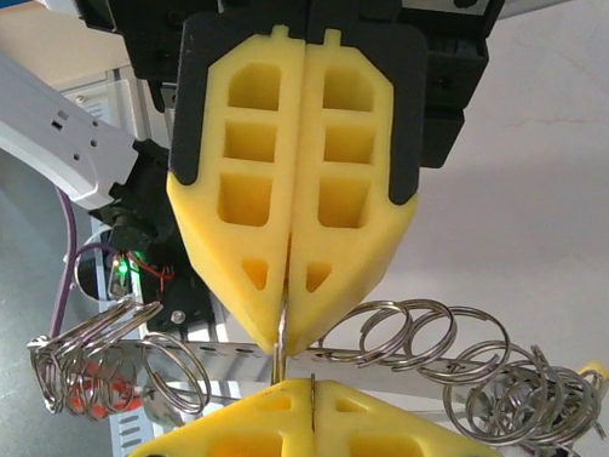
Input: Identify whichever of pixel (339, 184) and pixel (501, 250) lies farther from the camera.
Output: pixel (501, 250)
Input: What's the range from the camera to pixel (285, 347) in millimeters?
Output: 92
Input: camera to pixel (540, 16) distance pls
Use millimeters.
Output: 678
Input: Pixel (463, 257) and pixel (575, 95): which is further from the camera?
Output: pixel (575, 95)
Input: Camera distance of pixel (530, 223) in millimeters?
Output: 520
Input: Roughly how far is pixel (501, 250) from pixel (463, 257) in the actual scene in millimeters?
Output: 43
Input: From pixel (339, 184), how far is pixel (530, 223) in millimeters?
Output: 490
